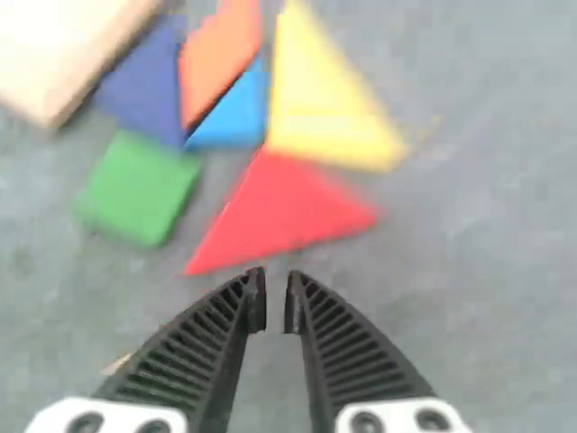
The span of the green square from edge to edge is 3.7 cm.
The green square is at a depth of 15.9 cm.
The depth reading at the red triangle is 17.8 cm.
